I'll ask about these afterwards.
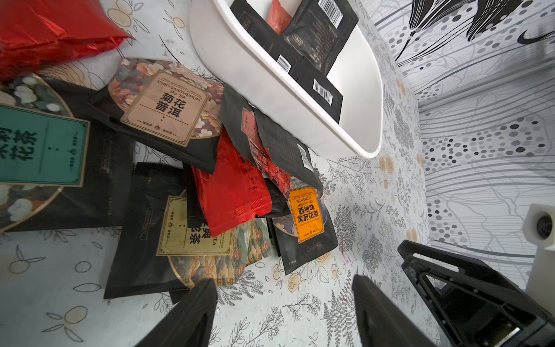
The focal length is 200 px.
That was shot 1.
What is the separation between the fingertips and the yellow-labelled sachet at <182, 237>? about 8.0 cm
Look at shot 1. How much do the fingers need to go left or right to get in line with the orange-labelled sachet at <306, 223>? right 2.7 cm
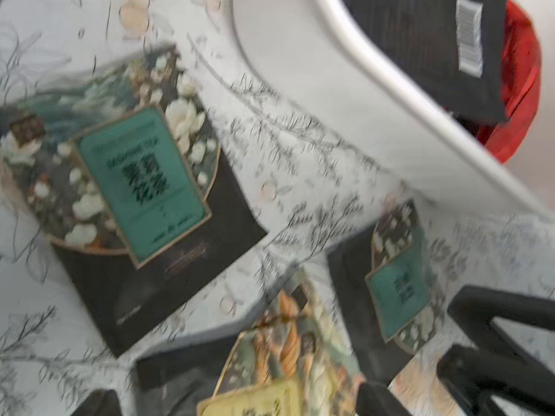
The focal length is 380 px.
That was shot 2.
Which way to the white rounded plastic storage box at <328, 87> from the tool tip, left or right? right
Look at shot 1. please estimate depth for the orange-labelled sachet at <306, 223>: about 20.1 cm
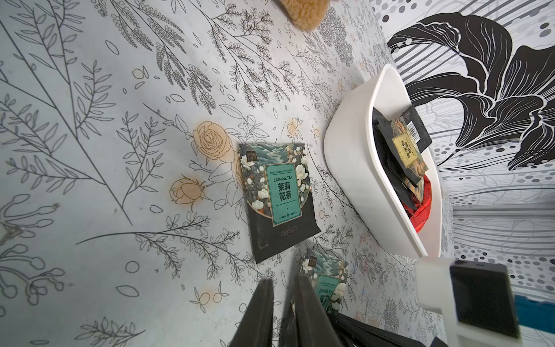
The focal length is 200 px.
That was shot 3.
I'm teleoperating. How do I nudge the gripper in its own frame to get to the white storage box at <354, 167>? right 7.7 cm / up 0.2 cm / forward 12.3 cm
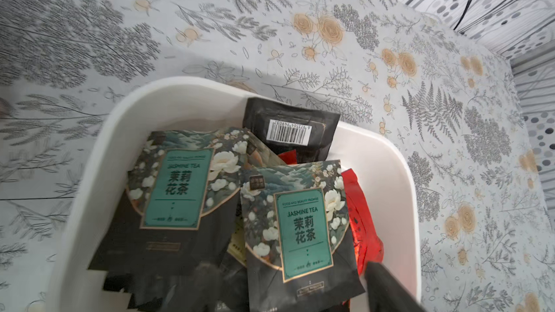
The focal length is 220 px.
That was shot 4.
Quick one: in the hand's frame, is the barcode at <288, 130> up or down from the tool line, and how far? up 2.2 cm
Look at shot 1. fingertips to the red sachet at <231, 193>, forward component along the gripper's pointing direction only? about 5.6 cm
